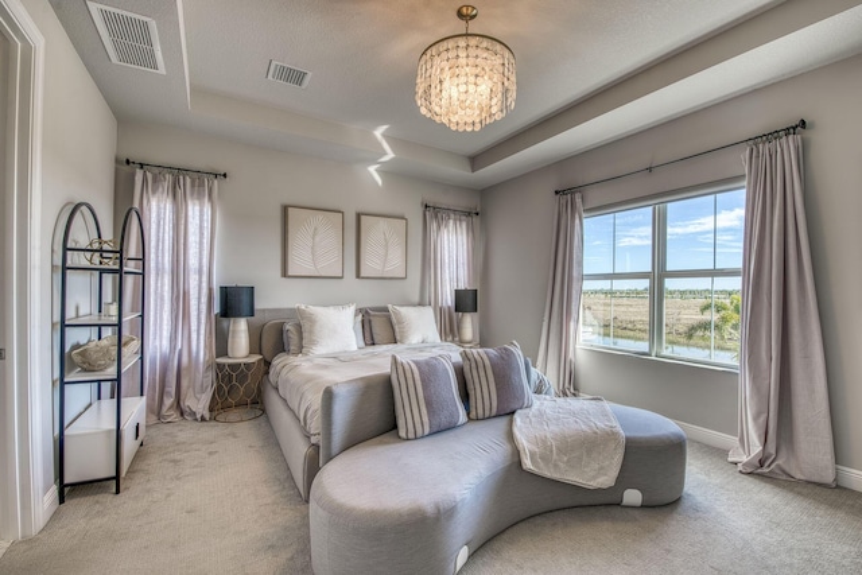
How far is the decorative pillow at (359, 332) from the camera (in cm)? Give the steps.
Endpoints: (357, 312), (360, 348)
Real size ≈ 36.5 cm
Size in pixels = √((360 - 357)² + (348 - 312)²) = 36 px
Focal length ≈ 390 px
Depth = focal length · real size / size in pixels = 390 · 36.5 / 36 = 395.4 cm
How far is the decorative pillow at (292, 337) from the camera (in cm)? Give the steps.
Endpoints: (290, 320), (293, 354)
Real size ≈ 32.4 cm
Size in pixels = √((293 - 290)² + (354 - 320)²) = 34 px
Depth = focal length · real size / size in pixels = 390 · 32.4 / 34 = 371.6 cm
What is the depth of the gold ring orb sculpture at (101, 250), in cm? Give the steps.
Endpoints: (83, 255), (117, 255)
Real size ≈ 22.6 cm
Size in pixels = 117 - 83 = 34 px
Depth = focal length · real size / size in pixels = 390 · 22.6 / 34 = 259.2 cm
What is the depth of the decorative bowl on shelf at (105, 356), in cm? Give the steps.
Endpoints: (72, 362), (139, 340)
Real size ≈ 40.2 cm
Size in pixels = √((139 - 72)² + (362 - 340)²) = 71 px
Depth = focal length · real size / size in pixels = 390 · 40.2 / 71 = 220.8 cm
